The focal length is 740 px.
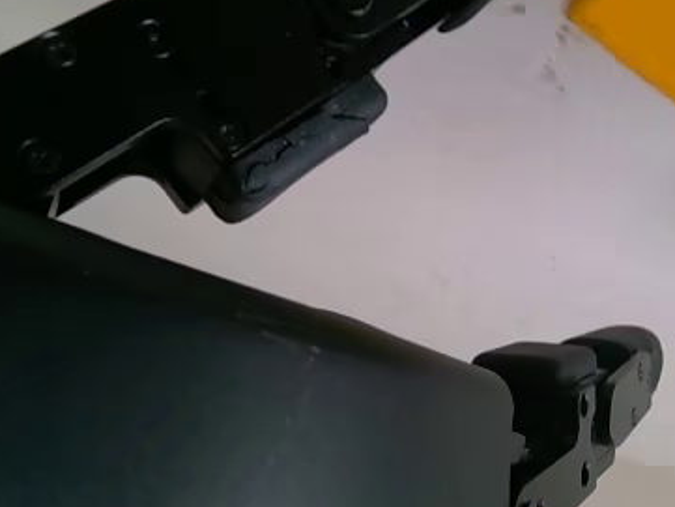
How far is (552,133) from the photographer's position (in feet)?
0.892

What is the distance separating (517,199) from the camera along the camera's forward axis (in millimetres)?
314

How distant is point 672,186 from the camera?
0.270 meters

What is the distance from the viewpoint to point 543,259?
344mm

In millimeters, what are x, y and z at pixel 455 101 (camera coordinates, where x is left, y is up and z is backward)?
(-46, 59, -279)

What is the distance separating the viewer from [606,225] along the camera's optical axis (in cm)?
30.4

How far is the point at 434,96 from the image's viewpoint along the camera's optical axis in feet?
0.922

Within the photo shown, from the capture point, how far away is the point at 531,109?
266 mm

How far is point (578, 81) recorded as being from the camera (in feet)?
0.805

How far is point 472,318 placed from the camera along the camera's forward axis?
42.4cm

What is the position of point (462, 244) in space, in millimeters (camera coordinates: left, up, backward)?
(-62, 5, -361)
